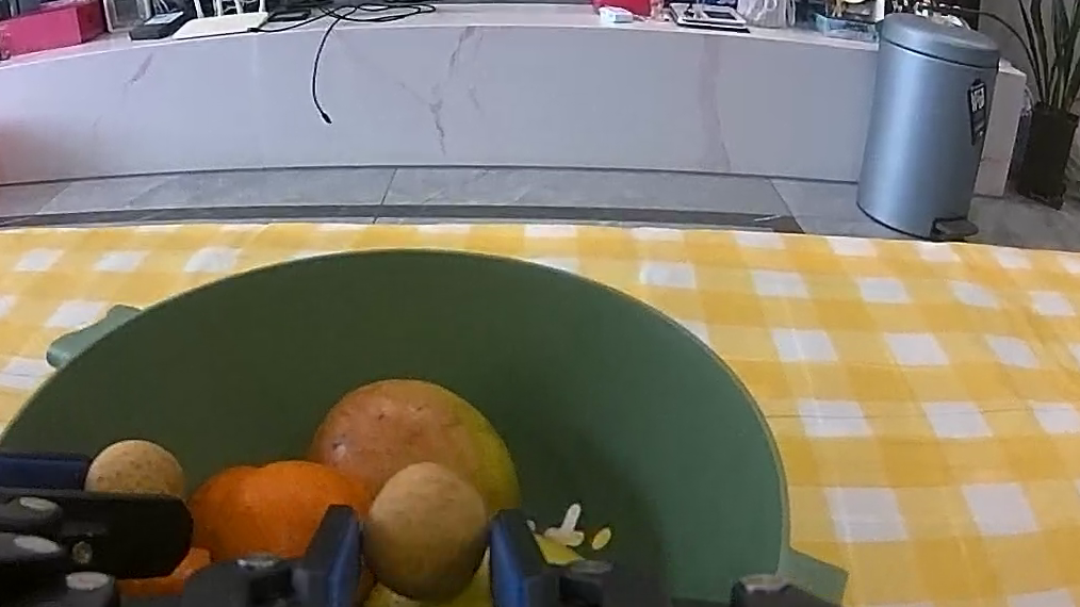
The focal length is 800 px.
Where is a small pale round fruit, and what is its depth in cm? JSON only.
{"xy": [424, 534], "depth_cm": 13.9}
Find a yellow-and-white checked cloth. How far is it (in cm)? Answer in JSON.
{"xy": [1038, 457], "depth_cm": 26.6}
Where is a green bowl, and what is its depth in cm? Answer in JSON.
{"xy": [612, 409], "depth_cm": 23.9}
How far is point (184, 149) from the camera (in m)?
1.681
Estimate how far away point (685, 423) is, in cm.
21.3
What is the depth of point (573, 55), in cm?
148.5
